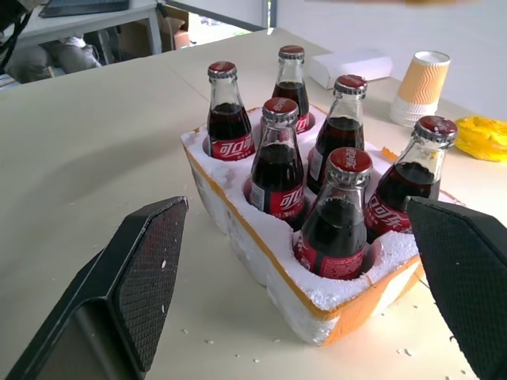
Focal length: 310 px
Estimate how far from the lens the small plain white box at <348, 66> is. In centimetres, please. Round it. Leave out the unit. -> 62
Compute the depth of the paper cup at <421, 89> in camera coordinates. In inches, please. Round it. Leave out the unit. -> 20
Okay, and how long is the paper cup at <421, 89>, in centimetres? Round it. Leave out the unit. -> 13
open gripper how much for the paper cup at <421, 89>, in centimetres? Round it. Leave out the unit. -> 7
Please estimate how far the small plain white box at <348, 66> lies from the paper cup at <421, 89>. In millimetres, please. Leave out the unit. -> 165
